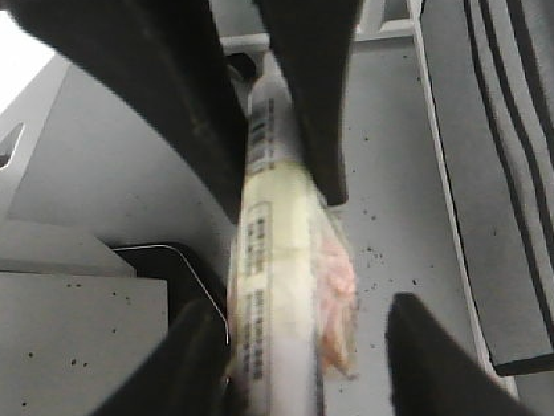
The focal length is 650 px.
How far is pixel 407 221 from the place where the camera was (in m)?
1.113

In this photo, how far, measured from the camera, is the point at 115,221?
44.94 inches

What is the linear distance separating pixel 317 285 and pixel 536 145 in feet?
1.201

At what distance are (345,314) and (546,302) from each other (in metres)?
0.380

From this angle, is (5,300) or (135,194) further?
(135,194)

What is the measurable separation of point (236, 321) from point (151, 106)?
0.041 metres

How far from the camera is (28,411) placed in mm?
584

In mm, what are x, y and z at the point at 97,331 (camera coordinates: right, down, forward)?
(-191, 131, 712)

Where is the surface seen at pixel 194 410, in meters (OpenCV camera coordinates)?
(-0.011, 0.027, 0.088)

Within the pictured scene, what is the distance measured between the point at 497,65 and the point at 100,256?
0.577 m

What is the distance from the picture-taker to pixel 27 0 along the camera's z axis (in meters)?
0.094

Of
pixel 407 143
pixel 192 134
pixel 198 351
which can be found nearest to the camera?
pixel 198 351

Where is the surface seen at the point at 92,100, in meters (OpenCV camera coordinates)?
(-0.342, -0.201, 1.210)

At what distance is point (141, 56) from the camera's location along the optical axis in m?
0.105

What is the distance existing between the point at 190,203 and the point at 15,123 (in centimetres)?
71.4

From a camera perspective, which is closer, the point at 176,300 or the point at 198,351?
the point at 198,351

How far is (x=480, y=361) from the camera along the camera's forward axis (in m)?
0.647

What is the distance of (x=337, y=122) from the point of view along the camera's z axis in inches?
4.81

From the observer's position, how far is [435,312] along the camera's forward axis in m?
1.060

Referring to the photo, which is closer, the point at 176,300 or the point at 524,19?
the point at 524,19

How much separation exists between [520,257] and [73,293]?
0.438 m

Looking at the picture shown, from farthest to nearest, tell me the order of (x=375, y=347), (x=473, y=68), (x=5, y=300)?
(x=375, y=347) → (x=5, y=300) → (x=473, y=68)

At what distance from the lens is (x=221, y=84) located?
0.137 metres
